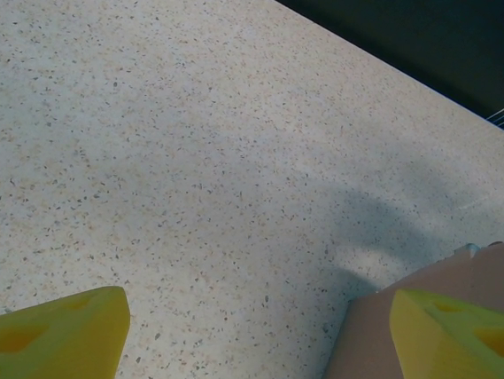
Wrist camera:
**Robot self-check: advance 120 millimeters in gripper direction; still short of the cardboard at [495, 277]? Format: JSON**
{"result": false}

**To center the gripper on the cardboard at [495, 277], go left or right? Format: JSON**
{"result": "right"}

